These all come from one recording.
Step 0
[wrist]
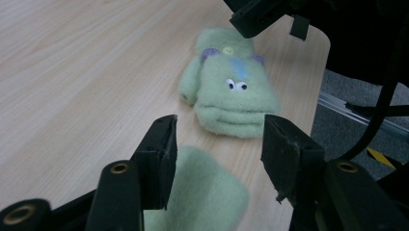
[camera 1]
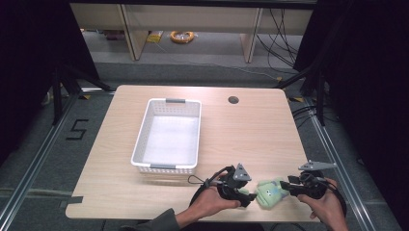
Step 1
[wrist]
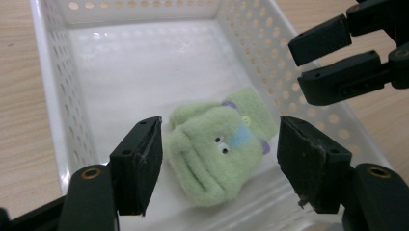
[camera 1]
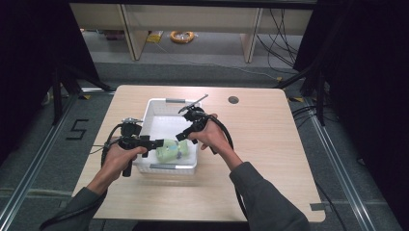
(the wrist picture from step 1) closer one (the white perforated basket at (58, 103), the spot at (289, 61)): the white perforated basket at (58, 103)
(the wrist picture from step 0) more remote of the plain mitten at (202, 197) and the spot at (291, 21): the spot at (291, 21)
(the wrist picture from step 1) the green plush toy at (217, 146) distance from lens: 16.6 centimetres
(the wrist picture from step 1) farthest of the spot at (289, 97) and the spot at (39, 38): the spot at (289, 97)
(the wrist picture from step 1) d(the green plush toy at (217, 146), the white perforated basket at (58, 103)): 10.9 centimetres
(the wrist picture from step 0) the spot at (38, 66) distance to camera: 17.7 centimetres
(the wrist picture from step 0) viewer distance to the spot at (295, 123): 19.2 centimetres
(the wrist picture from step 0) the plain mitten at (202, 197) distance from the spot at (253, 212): 3.9 centimetres
